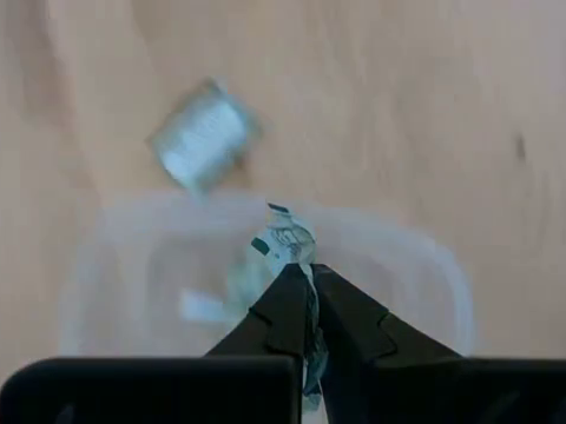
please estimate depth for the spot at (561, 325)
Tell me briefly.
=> The estimated depth of the spot at (561, 325) from the camera is 0.169 m.
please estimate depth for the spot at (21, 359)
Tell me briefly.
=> The estimated depth of the spot at (21, 359) from the camera is 0.174 m.
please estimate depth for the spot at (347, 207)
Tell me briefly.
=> The estimated depth of the spot at (347, 207) from the camera is 0.174 m.
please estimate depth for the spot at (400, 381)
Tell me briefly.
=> The estimated depth of the spot at (400, 381) from the camera is 0.049 m.
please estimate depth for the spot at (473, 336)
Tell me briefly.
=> The estimated depth of the spot at (473, 336) from the camera is 0.169 m.
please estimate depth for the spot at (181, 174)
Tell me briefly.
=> The estimated depth of the spot at (181, 174) from the camera is 0.174 m.
